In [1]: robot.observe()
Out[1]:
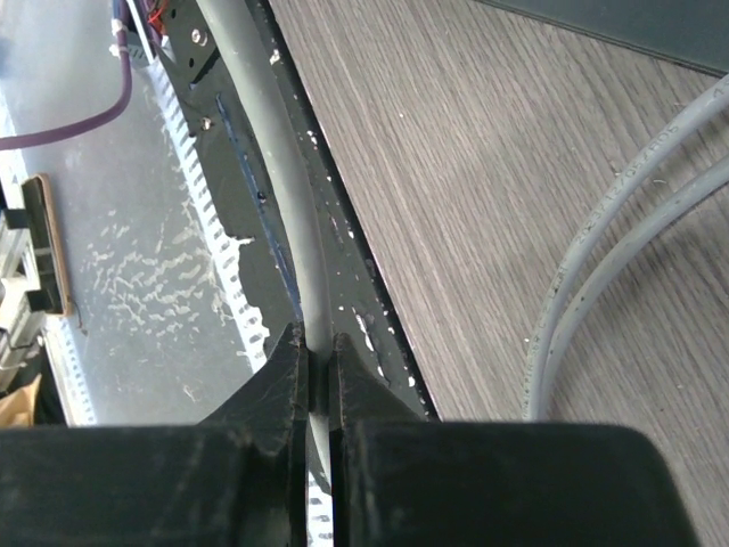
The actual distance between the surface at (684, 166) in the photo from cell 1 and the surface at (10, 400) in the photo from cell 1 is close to 1.08 metres.
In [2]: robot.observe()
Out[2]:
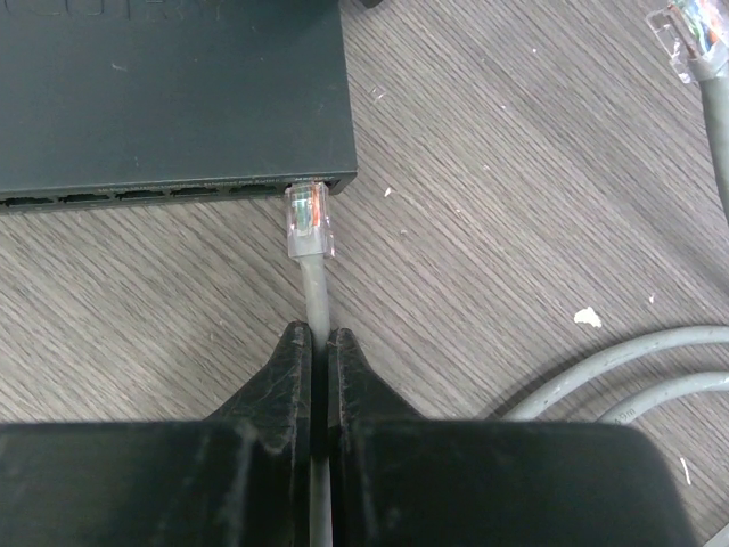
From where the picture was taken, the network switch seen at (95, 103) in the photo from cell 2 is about 0.12 metres away.
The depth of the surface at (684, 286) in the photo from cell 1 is 0.17 metres.
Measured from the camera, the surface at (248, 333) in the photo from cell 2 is 0.15 metres away.
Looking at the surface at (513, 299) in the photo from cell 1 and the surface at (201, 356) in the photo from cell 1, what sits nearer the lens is the surface at (513, 299) in the photo from cell 1.
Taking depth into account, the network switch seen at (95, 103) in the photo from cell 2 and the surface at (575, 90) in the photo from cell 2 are 0.16 metres apart.
